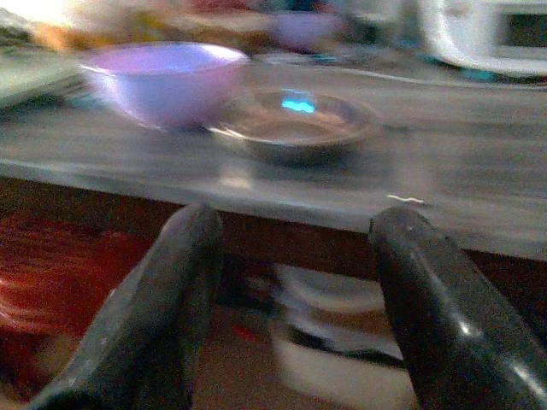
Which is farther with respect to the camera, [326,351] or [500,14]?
[326,351]

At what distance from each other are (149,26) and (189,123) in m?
0.374

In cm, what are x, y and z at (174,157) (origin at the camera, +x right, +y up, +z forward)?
(-7.8, 3.4, 27.6)

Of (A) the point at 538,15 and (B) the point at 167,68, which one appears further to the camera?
(A) the point at 538,15

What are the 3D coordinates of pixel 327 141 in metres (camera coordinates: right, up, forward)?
(0.043, 0.045, 0.266)

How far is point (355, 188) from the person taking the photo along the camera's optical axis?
235 millimetres

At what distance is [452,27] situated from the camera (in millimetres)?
498

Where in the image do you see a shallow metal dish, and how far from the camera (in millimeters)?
[295,124], 313 millimeters

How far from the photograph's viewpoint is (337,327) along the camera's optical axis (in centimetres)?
64.7

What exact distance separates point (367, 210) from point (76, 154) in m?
0.235

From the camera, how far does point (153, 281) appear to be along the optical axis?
0.063 meters

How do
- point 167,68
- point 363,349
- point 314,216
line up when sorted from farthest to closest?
1. point 363,349
2. point 167,68
3. point 314,216

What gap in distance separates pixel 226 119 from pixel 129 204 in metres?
0.114

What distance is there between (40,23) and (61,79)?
230mm

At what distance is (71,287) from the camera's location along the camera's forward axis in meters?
0.508

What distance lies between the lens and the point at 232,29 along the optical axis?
0.570 m

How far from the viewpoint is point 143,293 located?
0.061 meters

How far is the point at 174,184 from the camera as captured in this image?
0.816 feet
